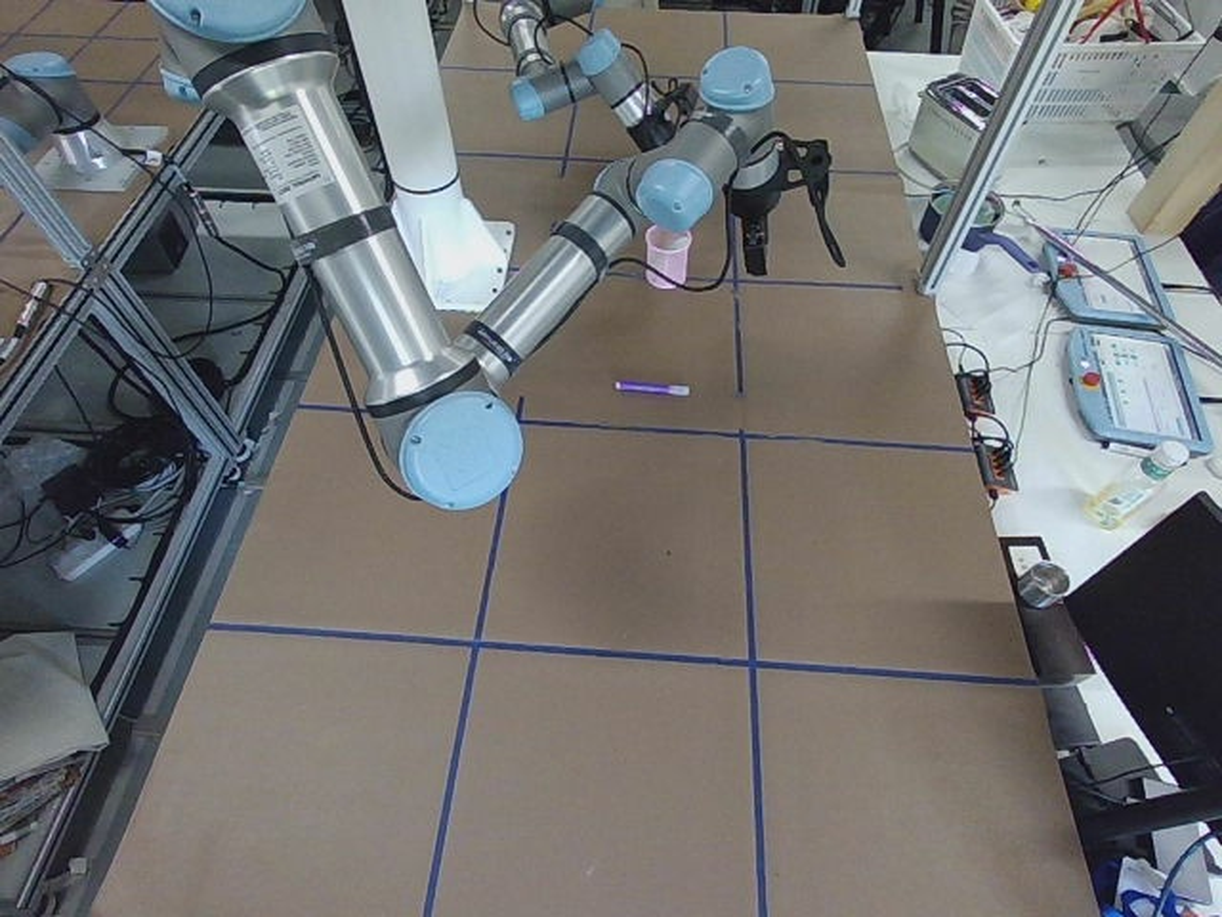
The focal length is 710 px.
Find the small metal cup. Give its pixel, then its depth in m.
(1043, 585), 1.089 m
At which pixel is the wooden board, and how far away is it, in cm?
(1190, 169), 158.9 cm
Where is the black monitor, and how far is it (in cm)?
(1152, 618), 85.7 cm
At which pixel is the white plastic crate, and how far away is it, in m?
(1114, 58), 1.845 m
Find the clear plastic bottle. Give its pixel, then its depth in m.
(1106, 509), 1.223 m
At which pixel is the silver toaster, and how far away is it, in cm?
(953, 111), 174.0 cm
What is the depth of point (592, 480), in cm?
118.3
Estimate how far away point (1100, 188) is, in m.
1.798
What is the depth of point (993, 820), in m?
0.893
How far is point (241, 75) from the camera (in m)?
0.537
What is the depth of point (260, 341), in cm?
232.8
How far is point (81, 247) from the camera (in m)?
1.524
